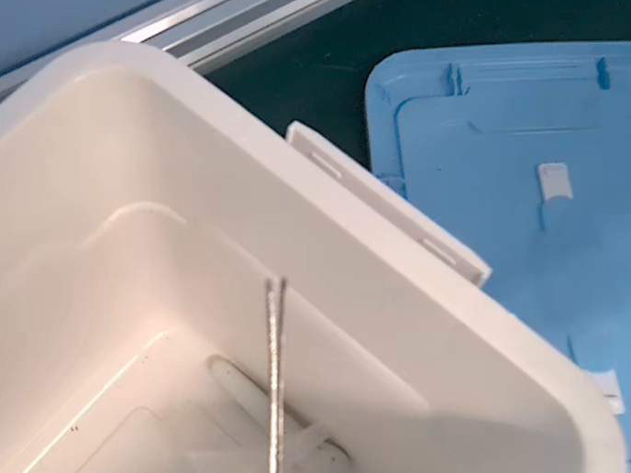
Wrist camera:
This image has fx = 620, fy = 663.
The range from the camera to the surface at 430,125 is 44.8cm.
From the camera's viewpoint, the farther of the surface at 298,151 and the surface at 47,29 is the surface at 47,29.
Seen from the camera, the surface at 199,302 lies at a depth of 32.3cm.
Measured point to point, the surface at 404,373 and the surface at 430,125 are 24.5cm apart.
Of the surface at 404,373 and the surface at 517,356, the one with the larger depth is the surface at 404,373.
The surface at 607,316 lies at roughly 39.3cm from the camera.
Straight-line distance, the surface at 607,316 to the surface at 517,356: 23.2cm.
The Euclidean distance from the surface at 199,302 to the surface at 47,29 measures 17.6cm.
